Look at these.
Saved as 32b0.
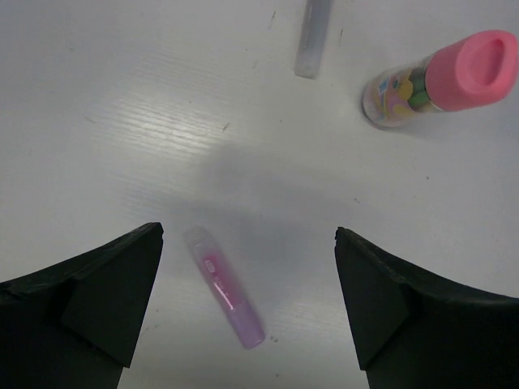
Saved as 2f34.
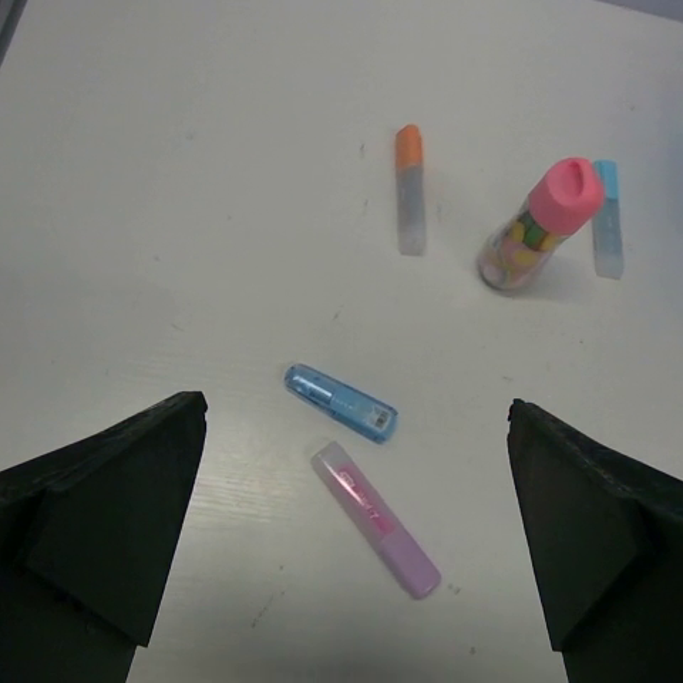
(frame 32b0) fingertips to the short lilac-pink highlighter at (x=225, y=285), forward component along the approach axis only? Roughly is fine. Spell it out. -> four centimetres
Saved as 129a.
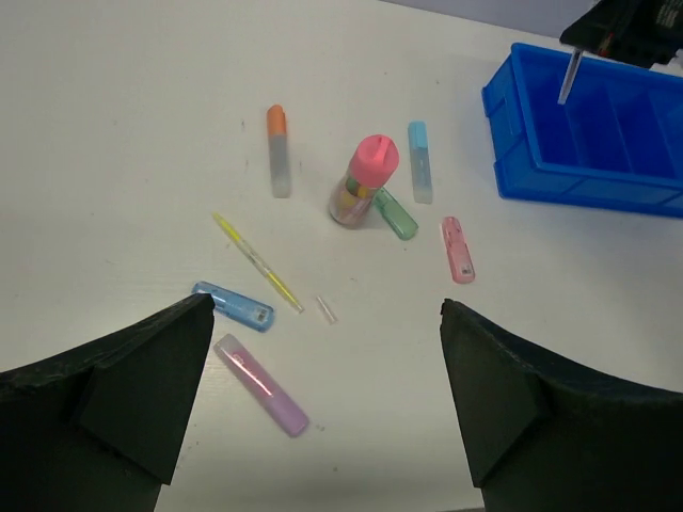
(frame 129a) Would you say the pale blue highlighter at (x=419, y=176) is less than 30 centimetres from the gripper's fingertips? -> no
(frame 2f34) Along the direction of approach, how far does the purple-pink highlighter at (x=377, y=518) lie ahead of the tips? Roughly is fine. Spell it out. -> seven centimetres
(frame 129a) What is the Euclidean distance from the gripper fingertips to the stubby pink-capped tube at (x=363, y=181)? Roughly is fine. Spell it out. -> twenty-seven centimetres
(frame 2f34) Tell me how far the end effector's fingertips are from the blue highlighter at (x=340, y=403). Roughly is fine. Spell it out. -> twenty-five centimetres
